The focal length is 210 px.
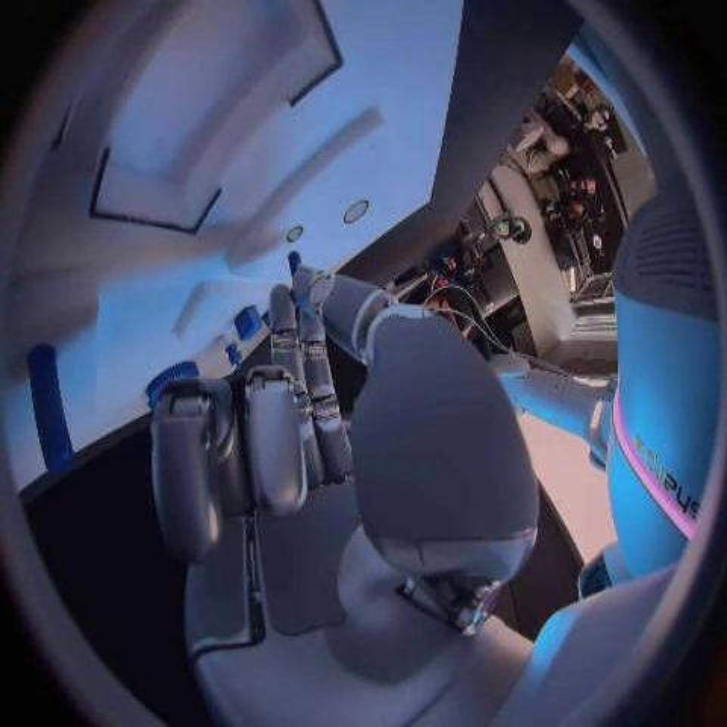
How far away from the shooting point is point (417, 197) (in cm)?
18.8

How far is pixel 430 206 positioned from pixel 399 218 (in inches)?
2.42

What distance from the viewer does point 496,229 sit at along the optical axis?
3.653ft

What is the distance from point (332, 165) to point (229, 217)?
0.057 metres

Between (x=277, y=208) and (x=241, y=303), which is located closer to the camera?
(x=277, y=208)

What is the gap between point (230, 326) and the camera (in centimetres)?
17.4

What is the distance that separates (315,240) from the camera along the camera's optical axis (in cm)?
14.5

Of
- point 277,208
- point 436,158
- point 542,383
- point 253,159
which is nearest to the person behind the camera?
point 253,159

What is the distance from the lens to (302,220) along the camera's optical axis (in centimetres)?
11.3

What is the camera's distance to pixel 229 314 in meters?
0.154

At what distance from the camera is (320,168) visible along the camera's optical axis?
3.37 inches

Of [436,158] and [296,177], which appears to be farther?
[436,158]

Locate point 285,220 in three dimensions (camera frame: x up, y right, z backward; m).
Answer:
(0.066, -0.043, -0.104)

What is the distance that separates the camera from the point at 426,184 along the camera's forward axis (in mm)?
171

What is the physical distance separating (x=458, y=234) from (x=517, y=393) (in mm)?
369

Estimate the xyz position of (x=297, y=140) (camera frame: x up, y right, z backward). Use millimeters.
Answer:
(78, -27, -67)

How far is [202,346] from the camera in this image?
0.166 m

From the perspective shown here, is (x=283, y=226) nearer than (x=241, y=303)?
Yes

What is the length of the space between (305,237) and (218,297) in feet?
0.239

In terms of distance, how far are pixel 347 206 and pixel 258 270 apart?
0.243 feet

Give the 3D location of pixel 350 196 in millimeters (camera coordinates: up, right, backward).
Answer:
(90, -6, -121)

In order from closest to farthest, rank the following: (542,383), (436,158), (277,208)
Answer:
(277,208) → (436,158) → (542,383)

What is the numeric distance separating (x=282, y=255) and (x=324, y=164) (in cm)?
6.5
